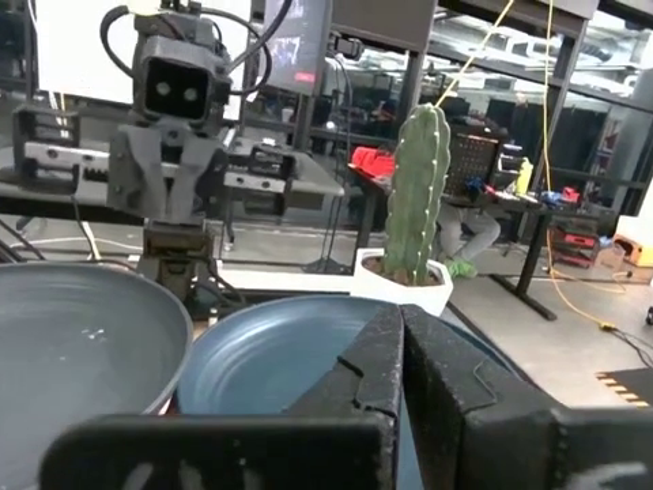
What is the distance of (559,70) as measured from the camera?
3793 millimetres

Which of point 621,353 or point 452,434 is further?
point 621,353

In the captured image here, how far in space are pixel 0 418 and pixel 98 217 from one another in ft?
2.403

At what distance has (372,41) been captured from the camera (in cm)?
335.9

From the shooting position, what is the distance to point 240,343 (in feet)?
0.949

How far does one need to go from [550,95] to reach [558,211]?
1726mm

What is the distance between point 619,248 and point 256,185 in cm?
522.0

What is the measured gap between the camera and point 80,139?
0.327 metres

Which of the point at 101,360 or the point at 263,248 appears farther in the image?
the point at 263,248

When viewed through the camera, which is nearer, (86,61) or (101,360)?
(101,360)

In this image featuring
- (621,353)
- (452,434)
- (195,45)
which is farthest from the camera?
(621,353)

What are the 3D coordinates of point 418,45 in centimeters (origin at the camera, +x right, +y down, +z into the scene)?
(72.5, -156.7, 339.9)

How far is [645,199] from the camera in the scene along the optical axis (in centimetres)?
467.1

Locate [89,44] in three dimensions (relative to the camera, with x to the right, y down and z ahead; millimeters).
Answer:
(-1341, -1139, 2590)

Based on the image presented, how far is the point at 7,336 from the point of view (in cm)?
27.9

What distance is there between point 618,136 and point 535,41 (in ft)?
5.201

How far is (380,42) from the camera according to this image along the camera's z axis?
3364 mm

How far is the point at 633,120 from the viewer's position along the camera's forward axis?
14.287 ft

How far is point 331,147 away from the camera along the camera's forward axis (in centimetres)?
354.1

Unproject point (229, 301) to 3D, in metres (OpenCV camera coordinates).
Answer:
(-0.145, 0.085, 0.677)

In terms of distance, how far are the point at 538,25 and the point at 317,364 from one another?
13.537 ft

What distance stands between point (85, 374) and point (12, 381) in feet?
0.117

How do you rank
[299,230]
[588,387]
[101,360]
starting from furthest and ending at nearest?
1. [299,230]
2. [588,387]
3. [101,360]
